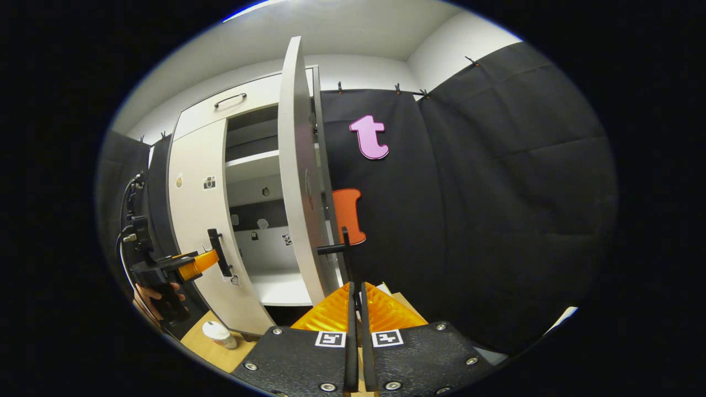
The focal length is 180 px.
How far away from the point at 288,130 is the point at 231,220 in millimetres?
758

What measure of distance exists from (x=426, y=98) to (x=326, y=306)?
49.11 inches

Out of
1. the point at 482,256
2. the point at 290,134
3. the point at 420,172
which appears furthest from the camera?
the point at 420,172

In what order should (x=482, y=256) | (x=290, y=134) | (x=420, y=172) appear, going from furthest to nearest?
1. (x=420, y=172)
2. (x=482, y=256)
3. (x=290, y=134)

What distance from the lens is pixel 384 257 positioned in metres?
0.845

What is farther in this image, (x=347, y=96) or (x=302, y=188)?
(x=347, y=96)

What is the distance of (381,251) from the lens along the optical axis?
84.5 centimetres

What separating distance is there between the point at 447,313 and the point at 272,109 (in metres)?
1.430

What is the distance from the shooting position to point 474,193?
69.3cm

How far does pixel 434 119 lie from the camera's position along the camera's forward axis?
851 millimetres

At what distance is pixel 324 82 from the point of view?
1051 millimetres

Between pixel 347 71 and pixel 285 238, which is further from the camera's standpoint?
pixel 347 71

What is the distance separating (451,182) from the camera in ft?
2.706

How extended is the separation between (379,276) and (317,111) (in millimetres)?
868

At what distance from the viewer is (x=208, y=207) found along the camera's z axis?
13.46 inches

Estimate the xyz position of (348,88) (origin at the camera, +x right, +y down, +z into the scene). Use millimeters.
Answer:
(-46, -951, 1030)

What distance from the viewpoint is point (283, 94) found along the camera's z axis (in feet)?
0.440

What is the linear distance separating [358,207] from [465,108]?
0.817 m

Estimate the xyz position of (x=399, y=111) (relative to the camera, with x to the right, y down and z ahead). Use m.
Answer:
(0.262, -0.616, 0.883)

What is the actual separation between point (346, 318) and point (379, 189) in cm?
79.7

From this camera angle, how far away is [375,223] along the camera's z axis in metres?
0.848

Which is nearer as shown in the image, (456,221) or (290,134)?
(290,134)

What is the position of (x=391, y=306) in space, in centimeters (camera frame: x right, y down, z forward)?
(2.4, 7.6, 9.4)
